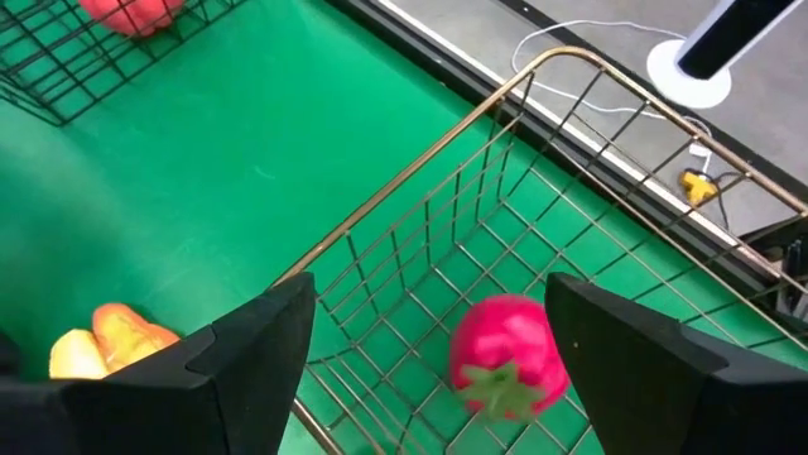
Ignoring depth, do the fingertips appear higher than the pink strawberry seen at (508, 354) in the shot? Yes.
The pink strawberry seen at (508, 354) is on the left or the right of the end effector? Right for the pink strawberry seen at (508, 354).
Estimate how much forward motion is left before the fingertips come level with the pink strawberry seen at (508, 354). 77 millimetres ahead.
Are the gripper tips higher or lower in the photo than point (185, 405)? In the photo, the gripper tips appear higher than point (185, 405).
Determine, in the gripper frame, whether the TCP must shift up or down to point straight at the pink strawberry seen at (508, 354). Move the gripper down.
